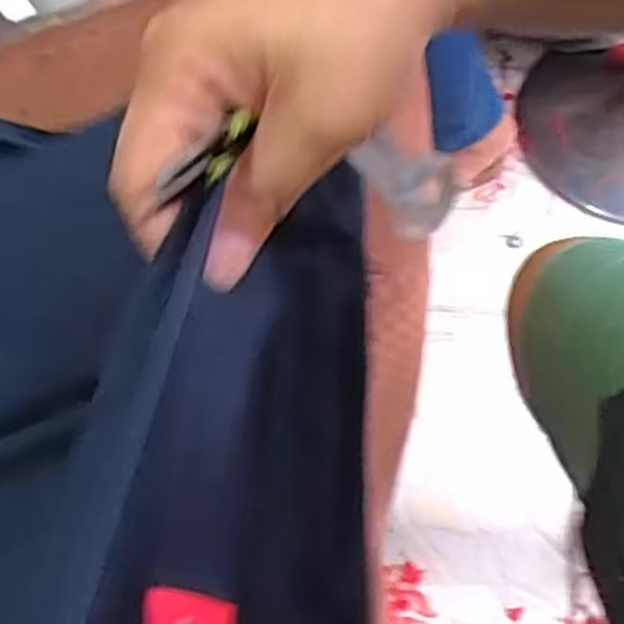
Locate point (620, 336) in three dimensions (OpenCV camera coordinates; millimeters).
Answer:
(201, 16, 547)

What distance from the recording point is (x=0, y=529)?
10.58 inches

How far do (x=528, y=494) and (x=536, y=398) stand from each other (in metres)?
0.44

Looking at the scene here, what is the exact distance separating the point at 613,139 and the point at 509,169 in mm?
155

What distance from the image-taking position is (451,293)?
114.2 cm

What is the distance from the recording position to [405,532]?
99.3cm

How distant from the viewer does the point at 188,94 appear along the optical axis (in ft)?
0.82

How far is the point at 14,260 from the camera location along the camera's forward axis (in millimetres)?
358

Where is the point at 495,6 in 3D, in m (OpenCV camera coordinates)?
(0.060, -0.098, 0.277)

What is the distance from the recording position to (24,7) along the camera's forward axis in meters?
0.46

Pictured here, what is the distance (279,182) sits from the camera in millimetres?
257

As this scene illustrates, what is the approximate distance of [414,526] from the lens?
3.262 feet

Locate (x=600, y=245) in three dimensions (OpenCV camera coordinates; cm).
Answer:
(20.5, -4.7, 59.6)

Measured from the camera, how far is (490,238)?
1189mm
